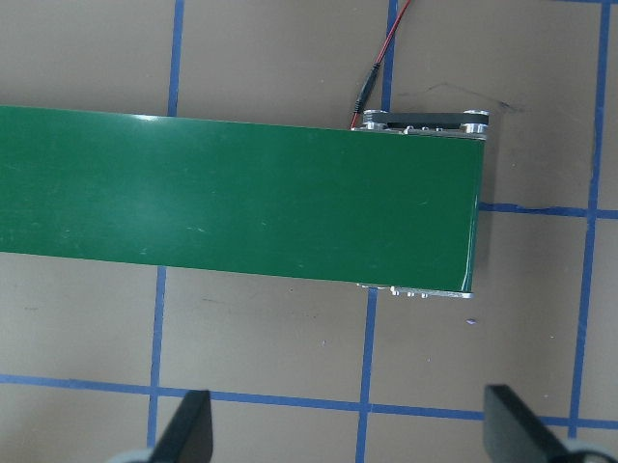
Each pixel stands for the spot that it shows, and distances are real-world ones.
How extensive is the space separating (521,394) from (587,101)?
1.113 feet

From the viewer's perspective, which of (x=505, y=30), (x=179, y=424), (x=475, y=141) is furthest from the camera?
(x=505, y=30)

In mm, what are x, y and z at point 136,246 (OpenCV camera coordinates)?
(-175, 15, 443)

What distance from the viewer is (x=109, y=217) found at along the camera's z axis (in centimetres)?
44.4

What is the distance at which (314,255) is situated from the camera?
17.22 inches

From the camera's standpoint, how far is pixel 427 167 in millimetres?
432

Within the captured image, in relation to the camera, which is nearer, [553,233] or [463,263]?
[463,263]

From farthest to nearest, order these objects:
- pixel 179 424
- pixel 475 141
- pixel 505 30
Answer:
pixel 505 30 → pixel 475 141 → pixel 179 424

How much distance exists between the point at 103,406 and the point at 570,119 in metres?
0.632

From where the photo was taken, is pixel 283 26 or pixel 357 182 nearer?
pixel 357 182

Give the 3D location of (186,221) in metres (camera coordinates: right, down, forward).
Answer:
(-0.125, -0.009, 0.441)

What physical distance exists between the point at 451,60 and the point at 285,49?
0.187 meters

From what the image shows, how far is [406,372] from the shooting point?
0.515 metres

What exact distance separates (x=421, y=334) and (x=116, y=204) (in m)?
0.358

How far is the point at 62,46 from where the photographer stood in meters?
0.512

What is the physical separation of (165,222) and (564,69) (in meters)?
0.462

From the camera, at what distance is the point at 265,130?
43.7cm

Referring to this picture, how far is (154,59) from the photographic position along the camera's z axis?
20.05 inches

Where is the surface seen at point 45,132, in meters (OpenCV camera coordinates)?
(-0.266, -0.098, 0.444)

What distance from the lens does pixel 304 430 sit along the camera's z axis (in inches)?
20.54

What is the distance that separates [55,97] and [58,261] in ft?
0.625

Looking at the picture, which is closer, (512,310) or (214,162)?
(214,162)

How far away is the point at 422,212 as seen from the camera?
434mm
